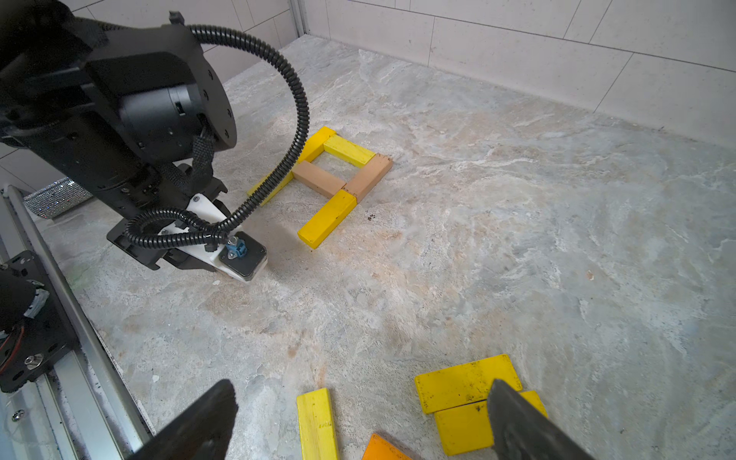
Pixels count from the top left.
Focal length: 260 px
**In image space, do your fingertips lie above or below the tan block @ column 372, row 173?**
Below.

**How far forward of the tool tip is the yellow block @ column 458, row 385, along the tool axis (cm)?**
9.5 centimetres.

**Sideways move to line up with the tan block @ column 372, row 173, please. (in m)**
0.020 metres to the right.

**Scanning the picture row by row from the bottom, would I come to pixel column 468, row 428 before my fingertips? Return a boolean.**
True.

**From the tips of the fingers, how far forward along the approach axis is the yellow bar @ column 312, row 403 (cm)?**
9.0 centimetres.

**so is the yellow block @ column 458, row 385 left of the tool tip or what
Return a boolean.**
False

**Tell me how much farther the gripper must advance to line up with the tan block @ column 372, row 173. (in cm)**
33.2 centimetres.

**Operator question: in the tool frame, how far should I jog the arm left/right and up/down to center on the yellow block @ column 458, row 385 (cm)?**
9.2 centimetres to the right, 12.6 centimetres down.

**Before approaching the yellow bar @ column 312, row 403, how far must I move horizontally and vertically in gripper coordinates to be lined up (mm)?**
42 millimetres to the left, 143 millimetres down.

